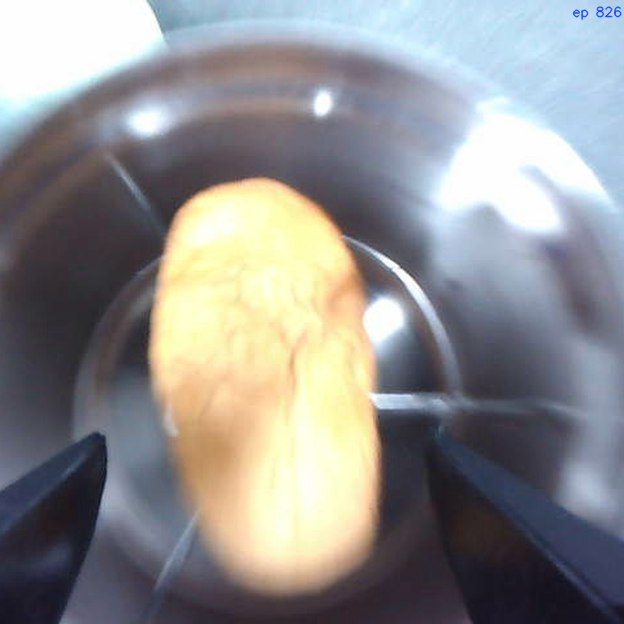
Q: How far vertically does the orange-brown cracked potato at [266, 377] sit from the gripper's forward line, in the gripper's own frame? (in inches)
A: Up by 0.5 in
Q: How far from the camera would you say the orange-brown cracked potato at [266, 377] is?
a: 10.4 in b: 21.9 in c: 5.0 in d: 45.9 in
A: c
